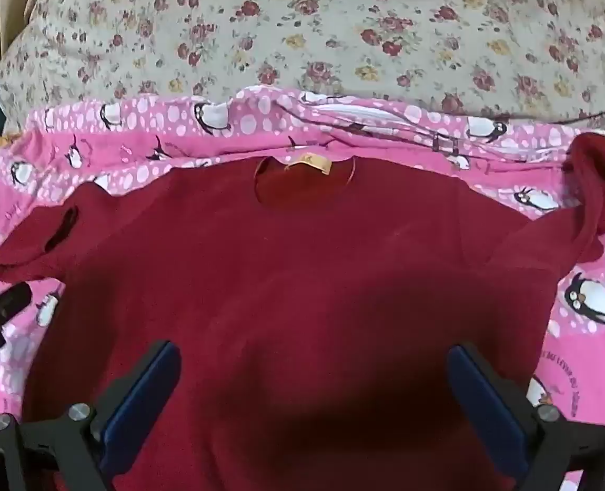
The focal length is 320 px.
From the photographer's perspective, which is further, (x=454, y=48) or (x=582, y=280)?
(x=454, y=48)

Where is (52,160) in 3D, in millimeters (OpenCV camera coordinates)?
(-439, -150, 426)

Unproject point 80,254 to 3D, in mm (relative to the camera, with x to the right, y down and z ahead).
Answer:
(-210, 7, 253)

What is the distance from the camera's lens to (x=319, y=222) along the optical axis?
0.265 meters

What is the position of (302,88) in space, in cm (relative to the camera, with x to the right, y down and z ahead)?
(-0.1, -18.3, 34.5)

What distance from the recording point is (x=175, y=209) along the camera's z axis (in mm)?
302

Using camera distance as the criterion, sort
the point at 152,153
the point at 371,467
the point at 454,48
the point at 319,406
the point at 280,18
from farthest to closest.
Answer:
the point at 152,153, the point at 280,18, the point at 454,48, the point at 319,406, the point at 371,467

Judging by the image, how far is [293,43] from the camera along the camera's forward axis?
34.6 cm

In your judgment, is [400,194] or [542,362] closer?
[542,362]

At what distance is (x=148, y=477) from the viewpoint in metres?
0.131

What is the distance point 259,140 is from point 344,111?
0.349 ft

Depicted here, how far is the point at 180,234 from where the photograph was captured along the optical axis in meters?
0.275

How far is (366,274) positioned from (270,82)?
0.911ft

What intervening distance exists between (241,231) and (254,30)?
0.279 meters

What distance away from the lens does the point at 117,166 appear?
419mm

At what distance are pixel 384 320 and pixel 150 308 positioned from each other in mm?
165

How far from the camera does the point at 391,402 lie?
0.137 meters

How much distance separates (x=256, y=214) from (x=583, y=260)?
0.291 m

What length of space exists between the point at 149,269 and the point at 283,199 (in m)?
0.138

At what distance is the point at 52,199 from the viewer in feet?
1.289

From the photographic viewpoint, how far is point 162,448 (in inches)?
5.66

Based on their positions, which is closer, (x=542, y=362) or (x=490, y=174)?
(x=542, y=362)

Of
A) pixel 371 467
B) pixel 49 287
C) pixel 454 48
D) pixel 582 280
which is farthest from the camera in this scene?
pixel 454 48
